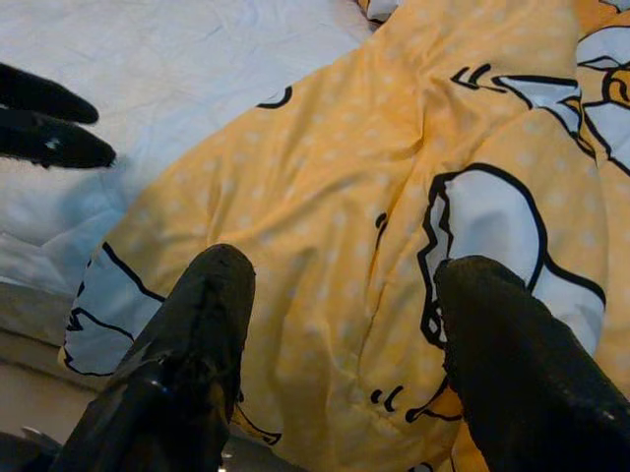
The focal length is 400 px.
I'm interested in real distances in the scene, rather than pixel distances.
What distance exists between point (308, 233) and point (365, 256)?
44 millimetres

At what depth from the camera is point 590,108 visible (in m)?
0.340

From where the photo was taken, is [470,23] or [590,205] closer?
[590,205]

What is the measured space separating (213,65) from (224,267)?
40.0cm

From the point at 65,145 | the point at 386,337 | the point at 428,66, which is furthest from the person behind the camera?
the point at 428,66

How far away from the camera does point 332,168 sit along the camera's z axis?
304 mm

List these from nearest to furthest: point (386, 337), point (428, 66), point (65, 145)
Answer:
point (65, 145)
point (386, 337)
point (428, 66)

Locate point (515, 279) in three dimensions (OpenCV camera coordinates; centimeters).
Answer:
(4.4, 1.0, 8.7)

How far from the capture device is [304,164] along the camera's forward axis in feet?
1.021

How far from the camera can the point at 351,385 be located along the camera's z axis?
0.301 meters

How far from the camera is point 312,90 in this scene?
35.9 centimetres

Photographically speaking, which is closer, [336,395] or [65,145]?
[65,145]

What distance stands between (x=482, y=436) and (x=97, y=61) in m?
0.513

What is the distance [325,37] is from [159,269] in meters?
0.318

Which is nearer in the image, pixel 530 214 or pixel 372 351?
pixel 530 214

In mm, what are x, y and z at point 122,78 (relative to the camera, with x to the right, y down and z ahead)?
(-203, -165, 424)

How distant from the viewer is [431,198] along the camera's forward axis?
10.65 inches

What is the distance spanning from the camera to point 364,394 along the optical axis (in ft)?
0.998

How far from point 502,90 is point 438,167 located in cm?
7.6

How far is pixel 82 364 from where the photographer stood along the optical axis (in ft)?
1.322

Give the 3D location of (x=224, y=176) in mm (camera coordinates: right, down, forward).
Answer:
(-70, -45, 315)

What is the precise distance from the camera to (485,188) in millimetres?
251

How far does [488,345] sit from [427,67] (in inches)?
12.36
